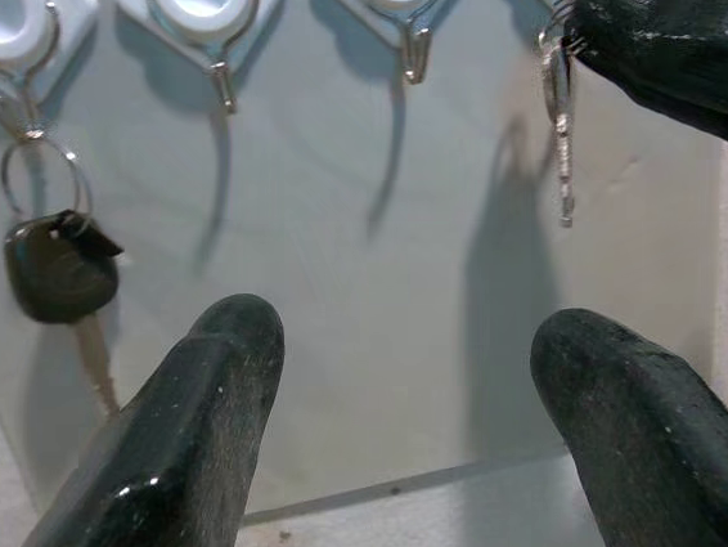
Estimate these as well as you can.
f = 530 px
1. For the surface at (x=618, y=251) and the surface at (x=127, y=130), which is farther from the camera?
surface at (x=618, y=251)
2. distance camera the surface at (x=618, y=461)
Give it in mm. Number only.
72
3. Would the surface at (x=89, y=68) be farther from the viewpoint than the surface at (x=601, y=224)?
No
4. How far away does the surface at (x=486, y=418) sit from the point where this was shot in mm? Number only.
240
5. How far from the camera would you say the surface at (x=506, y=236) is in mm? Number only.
212
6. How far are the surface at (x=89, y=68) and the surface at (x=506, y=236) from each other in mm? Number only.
160
